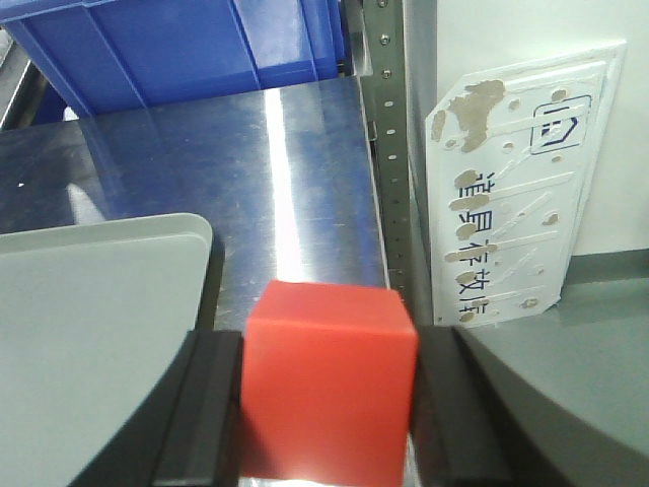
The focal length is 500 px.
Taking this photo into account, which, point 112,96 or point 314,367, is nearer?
point 314,367

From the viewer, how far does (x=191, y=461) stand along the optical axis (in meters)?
0.07

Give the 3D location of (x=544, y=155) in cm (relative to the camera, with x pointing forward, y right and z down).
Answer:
(86.5, 37.4, -12.2)

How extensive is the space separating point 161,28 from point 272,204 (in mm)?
227

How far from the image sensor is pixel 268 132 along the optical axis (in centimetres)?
49.3

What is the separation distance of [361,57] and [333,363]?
55.2cm

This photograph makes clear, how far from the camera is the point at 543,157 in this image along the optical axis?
86.8cm

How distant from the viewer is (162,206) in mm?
441

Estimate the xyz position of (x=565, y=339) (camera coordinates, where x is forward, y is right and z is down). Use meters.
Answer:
(1.121, 0.531, 0.248)

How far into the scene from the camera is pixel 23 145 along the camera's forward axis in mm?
550

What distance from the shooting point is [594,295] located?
1.18 m

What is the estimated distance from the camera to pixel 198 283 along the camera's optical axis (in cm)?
37.1

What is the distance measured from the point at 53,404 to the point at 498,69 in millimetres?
699

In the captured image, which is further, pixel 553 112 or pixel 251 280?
pixel 553 112

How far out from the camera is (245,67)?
541 millimetres

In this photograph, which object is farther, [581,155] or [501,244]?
[501,244]

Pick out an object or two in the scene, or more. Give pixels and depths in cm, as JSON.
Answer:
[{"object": "red block", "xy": [330, 380], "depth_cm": 9.7}]

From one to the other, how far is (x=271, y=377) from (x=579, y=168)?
93.1 cm
